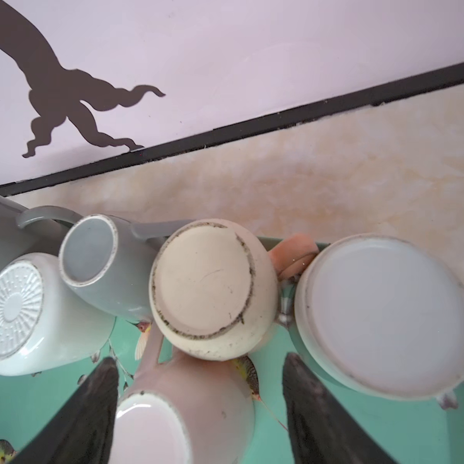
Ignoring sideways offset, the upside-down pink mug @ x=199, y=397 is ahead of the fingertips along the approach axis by 32 mm.
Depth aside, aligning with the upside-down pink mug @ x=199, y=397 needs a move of 1 mm to the left and 66 mm down.
